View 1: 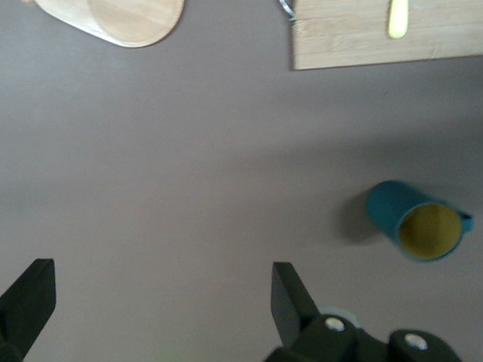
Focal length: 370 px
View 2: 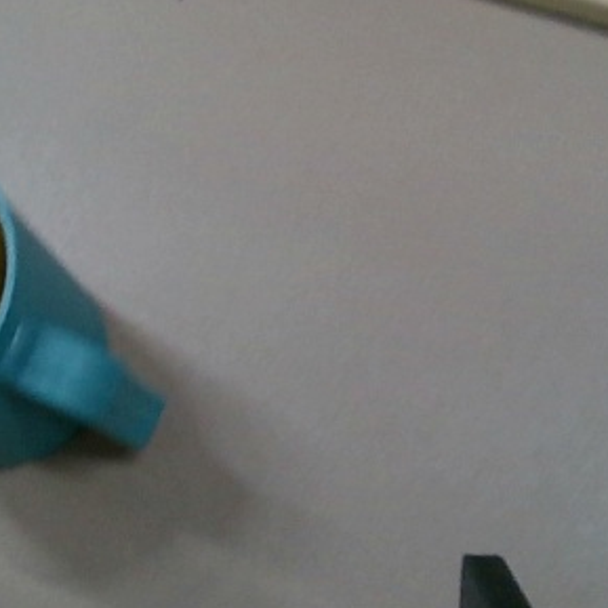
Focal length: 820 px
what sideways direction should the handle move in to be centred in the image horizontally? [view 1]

Left.

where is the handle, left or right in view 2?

Left.

